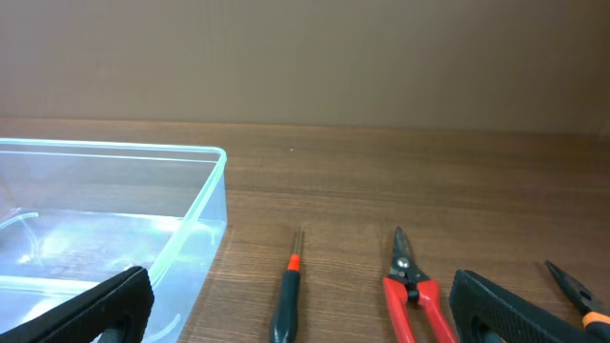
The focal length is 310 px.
Query: Robot, how far are your fingertips from the black-handled screwdriver seen at (284, 322)?
Result: Around 179 mm to the black-handled screwdriver seen at (284, 322).
Query: left shift needed to align gripper with the pliers seen at (410, 286)?
Result: Nope.
Query: how much further does the gripper need to advance to be level with the pliers seen at (410, 286)
Result: 147 mm from the fingertips.
Query: In the wrist cam, what up/down offset separates the end effector's pointing axis from the pliers seen at (410, 286)?
Result: I'd say 148 mm down.
